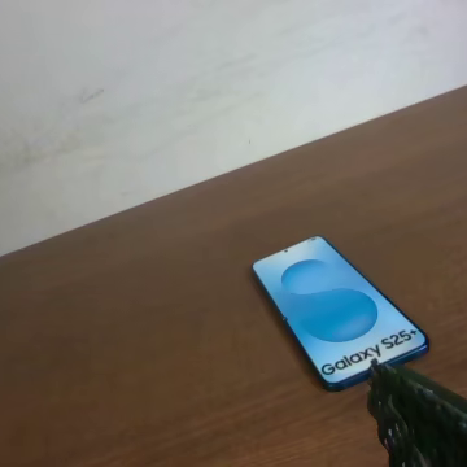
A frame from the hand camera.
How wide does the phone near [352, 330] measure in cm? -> 7.3 centimeters
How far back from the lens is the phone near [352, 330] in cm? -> 30.0 centimeters
